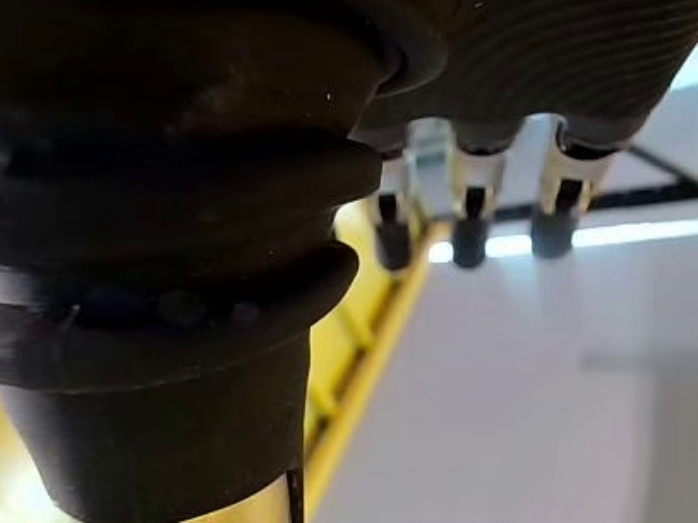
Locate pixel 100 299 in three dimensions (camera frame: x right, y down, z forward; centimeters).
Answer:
(-2.9, 0.5, 6.3)

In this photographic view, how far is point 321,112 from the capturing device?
0.226ft

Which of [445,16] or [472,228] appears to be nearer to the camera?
[445,16]

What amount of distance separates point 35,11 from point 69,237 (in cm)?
2.0

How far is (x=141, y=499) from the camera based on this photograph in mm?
76

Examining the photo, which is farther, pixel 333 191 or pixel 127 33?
pixel 333 191

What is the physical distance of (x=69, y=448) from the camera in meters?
0.073

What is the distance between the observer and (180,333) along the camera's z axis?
0.063 m

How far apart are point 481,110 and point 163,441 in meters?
0.087

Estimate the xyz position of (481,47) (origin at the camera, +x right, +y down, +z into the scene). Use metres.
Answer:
(0.023, -0.036, 0.092)

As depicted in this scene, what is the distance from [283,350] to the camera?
0.074 metres

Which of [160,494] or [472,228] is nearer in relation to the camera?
[160,494]

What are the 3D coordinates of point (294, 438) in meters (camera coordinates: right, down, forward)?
(-0.009, 0.029, 0.083)

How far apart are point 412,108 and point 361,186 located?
41mm

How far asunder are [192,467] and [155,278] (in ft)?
0.100

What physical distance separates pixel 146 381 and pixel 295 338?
0.81 inches

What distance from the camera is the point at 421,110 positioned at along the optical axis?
0.362 ft

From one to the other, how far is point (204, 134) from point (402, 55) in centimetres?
3.3

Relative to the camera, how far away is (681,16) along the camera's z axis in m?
0.086

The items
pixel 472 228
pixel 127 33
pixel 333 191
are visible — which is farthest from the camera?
pixel 472 228

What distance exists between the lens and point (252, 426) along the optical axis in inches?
3.00

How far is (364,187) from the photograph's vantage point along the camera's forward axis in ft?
0.249

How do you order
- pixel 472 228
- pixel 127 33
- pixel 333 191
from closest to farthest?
pixel 127 33 < pixel 333 191 < pixel 472 228
